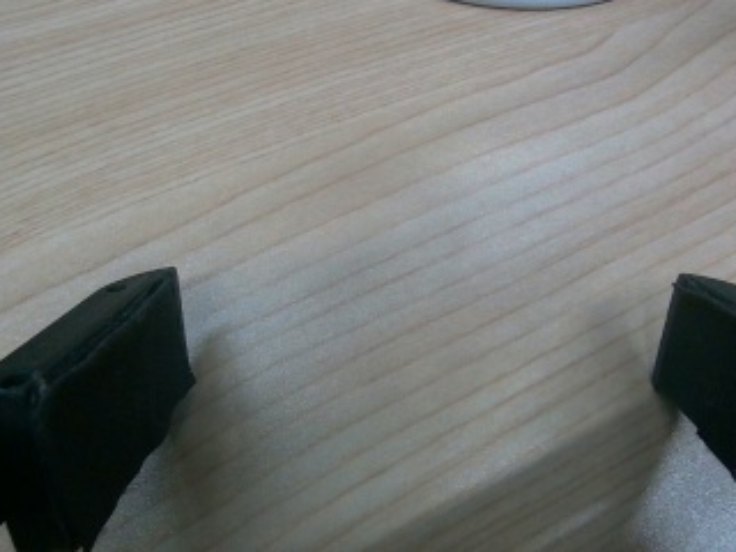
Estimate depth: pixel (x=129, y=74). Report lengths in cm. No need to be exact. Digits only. 13
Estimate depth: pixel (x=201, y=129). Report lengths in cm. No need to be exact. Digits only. 13
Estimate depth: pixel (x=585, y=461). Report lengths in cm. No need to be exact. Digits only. 9
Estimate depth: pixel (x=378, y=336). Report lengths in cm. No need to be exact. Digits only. 10
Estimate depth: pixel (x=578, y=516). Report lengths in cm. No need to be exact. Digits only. 9
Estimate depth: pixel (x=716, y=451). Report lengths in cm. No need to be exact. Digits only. 7
